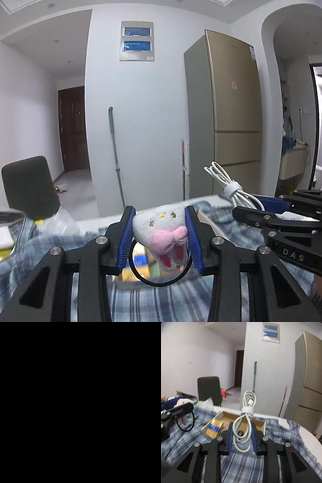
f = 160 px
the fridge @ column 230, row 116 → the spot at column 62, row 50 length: 2.7 m.
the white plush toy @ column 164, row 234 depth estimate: 0.1 m.
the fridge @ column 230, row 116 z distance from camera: 1.1 m.
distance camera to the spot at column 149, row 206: 1.6 m.
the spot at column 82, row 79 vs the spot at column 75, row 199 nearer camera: The spot at column 75, row 199.
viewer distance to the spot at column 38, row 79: 2.1 m.
